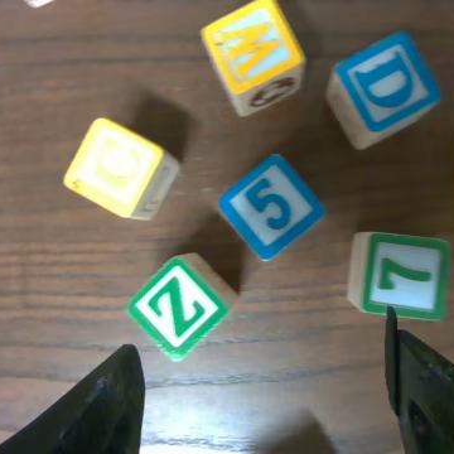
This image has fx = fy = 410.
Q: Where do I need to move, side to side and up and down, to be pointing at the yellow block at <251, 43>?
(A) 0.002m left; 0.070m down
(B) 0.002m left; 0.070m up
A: B
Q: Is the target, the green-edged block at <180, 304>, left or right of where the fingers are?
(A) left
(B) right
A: A
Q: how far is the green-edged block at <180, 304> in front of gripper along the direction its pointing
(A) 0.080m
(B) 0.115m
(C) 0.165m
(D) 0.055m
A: D
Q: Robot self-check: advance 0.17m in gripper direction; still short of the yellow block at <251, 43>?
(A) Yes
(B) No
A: B
